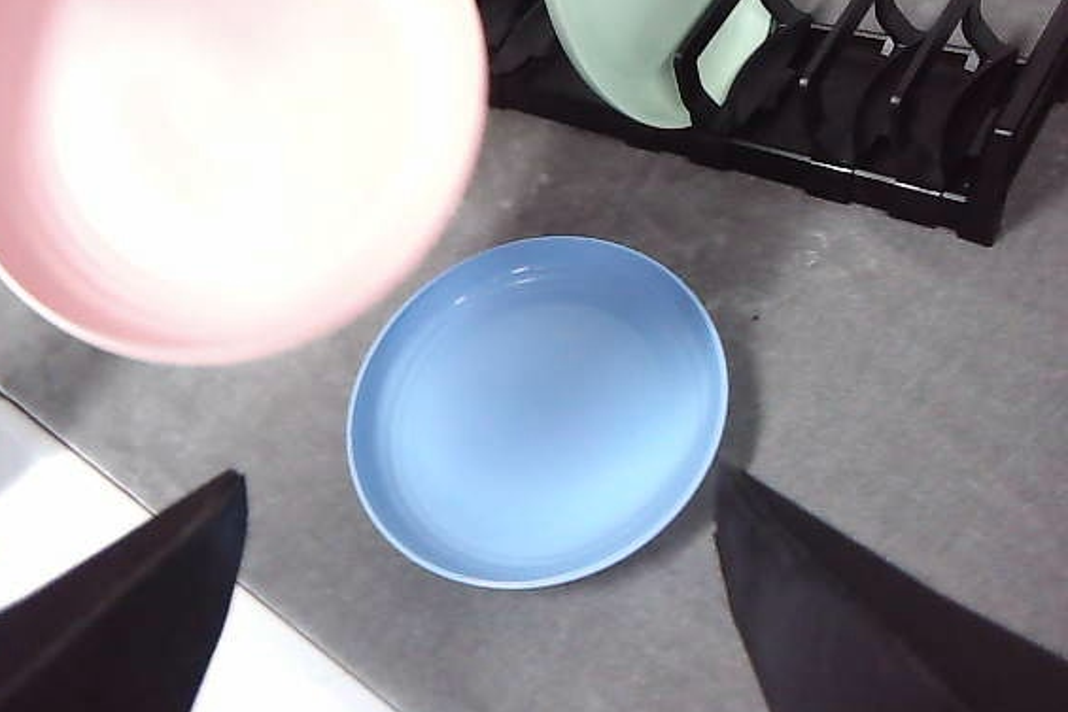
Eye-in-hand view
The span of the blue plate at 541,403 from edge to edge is 19.4 centimeters.
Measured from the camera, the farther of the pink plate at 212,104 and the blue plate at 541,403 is the blue plate.
